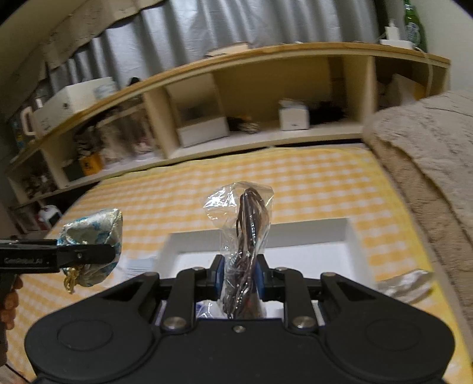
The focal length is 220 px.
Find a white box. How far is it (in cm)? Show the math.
Location: (199, 132)
Opposite edges: (200, 121), (206, 141)
Apparent span = sqrt((206 - 200)^2 + (141 - 121)^2) = 21 px
True span: about 7.5 cm
Depth = focal length * true span / apparent span = 220 * 7.5 / 21 = 78.6 cm
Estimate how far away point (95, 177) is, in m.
0.81
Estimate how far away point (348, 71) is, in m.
0.63
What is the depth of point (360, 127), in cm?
63.1
